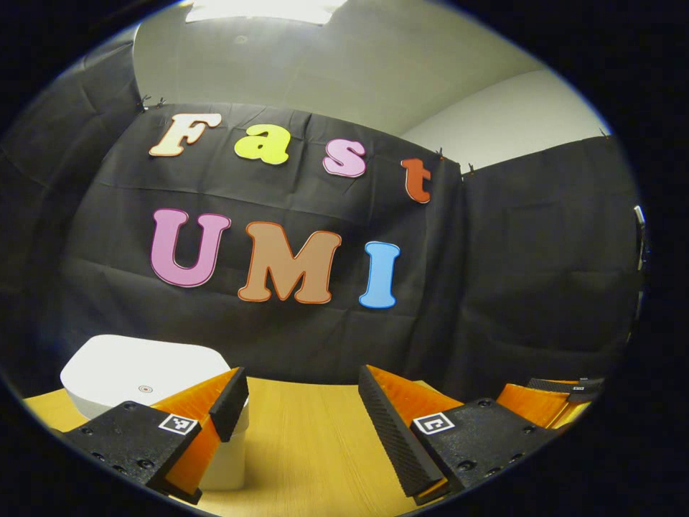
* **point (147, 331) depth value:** 525 mm
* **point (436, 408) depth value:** 80 mm
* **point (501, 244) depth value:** 784 mm
